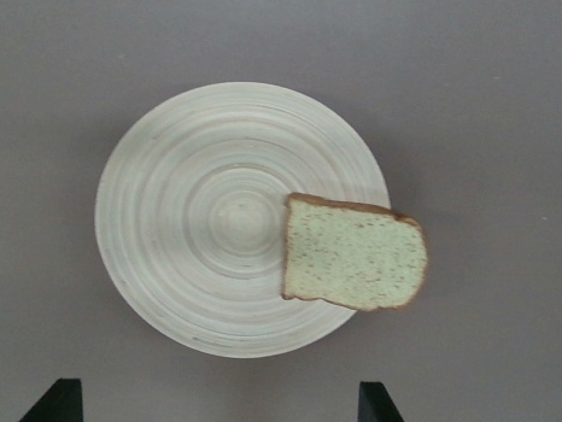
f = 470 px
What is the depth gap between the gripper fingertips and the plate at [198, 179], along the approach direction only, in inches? 12.7 in
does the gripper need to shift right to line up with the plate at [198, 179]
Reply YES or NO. NO
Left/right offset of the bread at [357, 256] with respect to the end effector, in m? 0.114 m to the right
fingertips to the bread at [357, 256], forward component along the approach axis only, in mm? 300 mm
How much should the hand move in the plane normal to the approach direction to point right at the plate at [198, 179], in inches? 1.8 in to the left and 2.7 in up
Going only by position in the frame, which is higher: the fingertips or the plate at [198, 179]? the plate at [198, 179]
